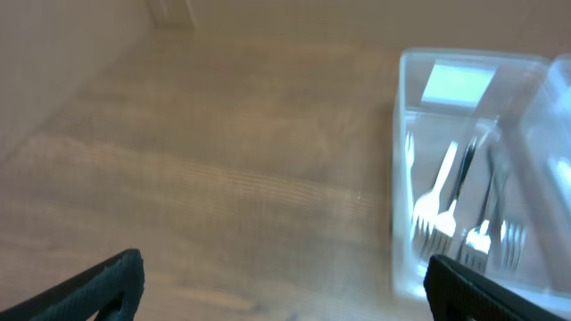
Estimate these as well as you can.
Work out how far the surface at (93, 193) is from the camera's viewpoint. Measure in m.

0.401 m

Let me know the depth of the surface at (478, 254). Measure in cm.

31.9 cm

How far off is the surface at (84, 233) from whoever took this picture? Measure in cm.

36.2 cm

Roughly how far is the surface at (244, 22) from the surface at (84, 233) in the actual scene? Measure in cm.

51.5 cm

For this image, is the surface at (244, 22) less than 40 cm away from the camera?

no

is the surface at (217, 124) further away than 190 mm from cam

yes

